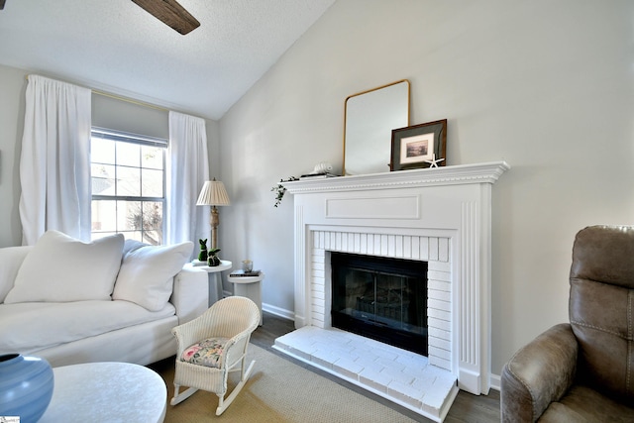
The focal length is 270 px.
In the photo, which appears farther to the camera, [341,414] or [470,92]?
[470,92]

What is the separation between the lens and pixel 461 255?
1.82 metres

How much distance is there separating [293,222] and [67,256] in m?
1.84

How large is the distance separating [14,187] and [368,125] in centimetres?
322

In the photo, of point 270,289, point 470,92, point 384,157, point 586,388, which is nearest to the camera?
point 586,388

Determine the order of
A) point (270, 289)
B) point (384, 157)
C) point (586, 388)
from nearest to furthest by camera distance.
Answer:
1. point (586, 388)
2. point (384, 157)
3. point (270, 289)

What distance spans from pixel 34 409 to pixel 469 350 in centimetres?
213

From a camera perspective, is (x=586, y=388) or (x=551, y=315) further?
(x=551, y=315)

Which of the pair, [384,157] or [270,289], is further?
[270,289]

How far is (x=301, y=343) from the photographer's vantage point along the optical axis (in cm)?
228

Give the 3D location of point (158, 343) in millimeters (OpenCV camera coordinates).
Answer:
(-1128, 934, 1939)

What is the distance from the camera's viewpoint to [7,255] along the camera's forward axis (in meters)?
2.07

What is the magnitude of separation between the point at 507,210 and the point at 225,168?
3.27m

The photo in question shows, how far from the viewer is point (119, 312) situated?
71.9 inches

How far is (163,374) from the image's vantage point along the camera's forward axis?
196 cm

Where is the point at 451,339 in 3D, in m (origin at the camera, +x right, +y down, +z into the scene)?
(0.92, 0.88, 1.88)

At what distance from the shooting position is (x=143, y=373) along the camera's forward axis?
130 centimetres

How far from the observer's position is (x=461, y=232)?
1.81m

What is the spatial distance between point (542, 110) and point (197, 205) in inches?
133

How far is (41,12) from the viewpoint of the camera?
83.3 inches

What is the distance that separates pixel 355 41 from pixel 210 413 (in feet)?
10.0

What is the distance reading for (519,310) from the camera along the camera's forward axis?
5.79ft

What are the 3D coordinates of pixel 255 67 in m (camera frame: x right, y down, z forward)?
(-0.71, -1.65, 3.14)
